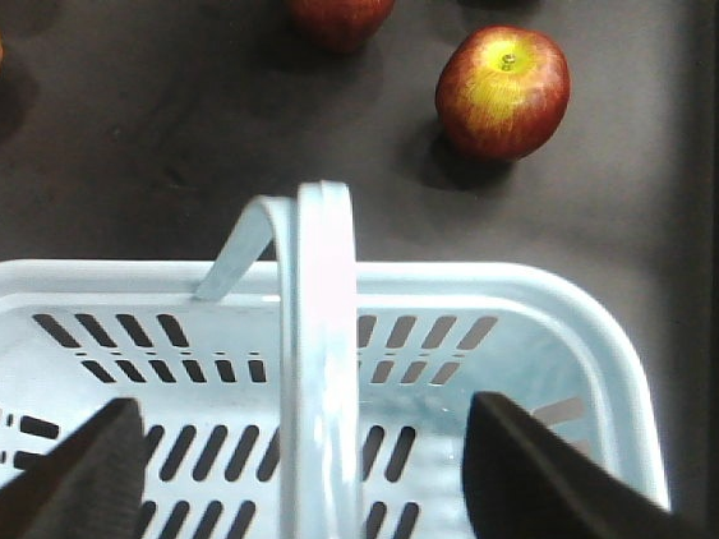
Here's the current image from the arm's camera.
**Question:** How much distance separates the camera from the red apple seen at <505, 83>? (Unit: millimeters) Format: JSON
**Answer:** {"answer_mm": 347}

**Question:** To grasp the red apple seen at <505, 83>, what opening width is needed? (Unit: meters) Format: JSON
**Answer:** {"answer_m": 0.072}

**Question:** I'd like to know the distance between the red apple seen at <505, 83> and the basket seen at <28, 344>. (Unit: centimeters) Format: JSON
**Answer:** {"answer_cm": 27.6}

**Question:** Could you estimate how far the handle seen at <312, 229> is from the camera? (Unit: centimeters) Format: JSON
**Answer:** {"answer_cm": 11.8}

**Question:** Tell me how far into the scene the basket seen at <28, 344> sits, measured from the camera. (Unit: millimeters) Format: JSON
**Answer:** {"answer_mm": 263}

